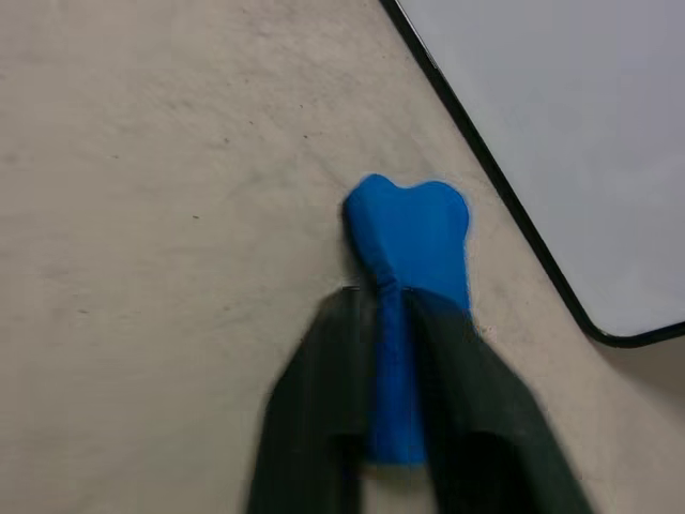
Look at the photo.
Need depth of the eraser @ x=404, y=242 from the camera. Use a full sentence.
The eraser @ x=404, y=242 appears at a camera distance of 11.3 cm.

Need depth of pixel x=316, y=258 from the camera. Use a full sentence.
Pixel x=316, y=258 appears at a camera distance of 11.9 cm.

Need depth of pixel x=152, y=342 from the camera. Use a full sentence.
Pixel x=152, y=342 appears at a camera distance of 9.0 cm.

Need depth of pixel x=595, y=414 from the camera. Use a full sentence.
Pixel x=595, y=414 appears at a camera distance of 14.1 cm.

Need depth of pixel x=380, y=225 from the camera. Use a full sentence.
Pixel x=380, y=225 appears at a camera distance of 11.3 cm.

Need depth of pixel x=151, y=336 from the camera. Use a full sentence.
Pixel x=151, y=336 appears at a camera distance of 9.0 cm.

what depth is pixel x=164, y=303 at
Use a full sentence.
Pixel x=164, y=303 is at a depth of 9.5 cm.

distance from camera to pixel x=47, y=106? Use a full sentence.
Seen from the camera, pixel x=47, y=106 lies at a depth of 10.2 cm.

